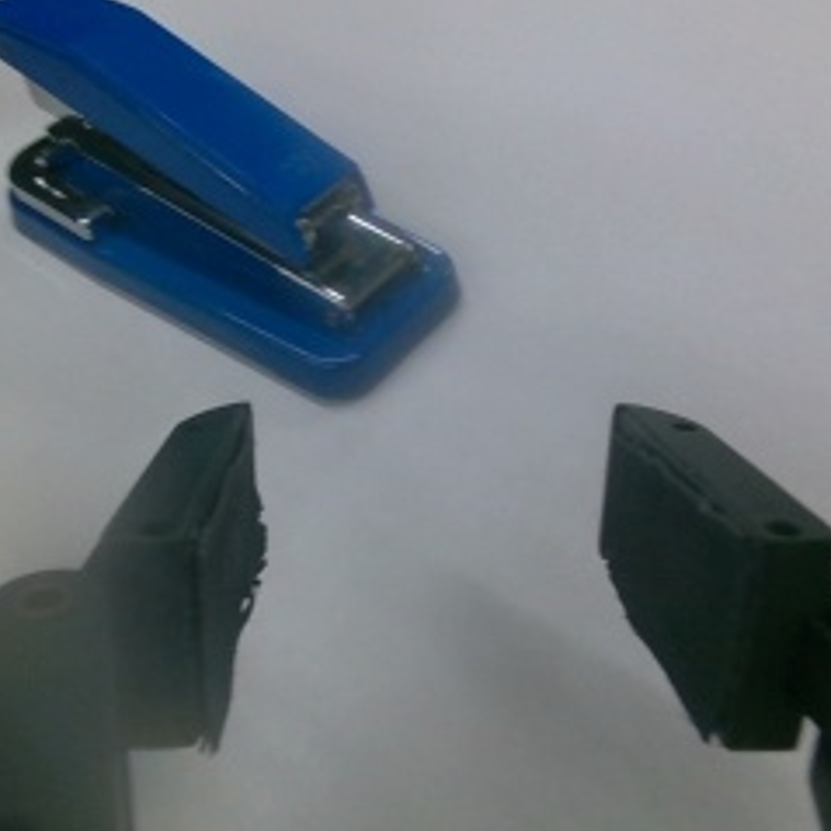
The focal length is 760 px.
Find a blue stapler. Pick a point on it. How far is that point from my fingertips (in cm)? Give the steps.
Where the fingertips would meet: at (423, 457), depth ≈ 11.2 cm
Blue stapler: at (179, 186), depth ≈ 18.5 cm
Forward = object depth - fingertip depth = 18.5 - 11.2 = 7.3 cm
Right of the fingertips ≈ -5.4 cm
Down from the fingertips ≈ -6.2 cm
Distance = √(forward² + right² + down²) = √(7.3² + (-5.4)² + (-6.2)²) = 11.0 cm
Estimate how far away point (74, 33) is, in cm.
17.6
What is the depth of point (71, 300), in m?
0.20
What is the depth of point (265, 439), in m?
0.17
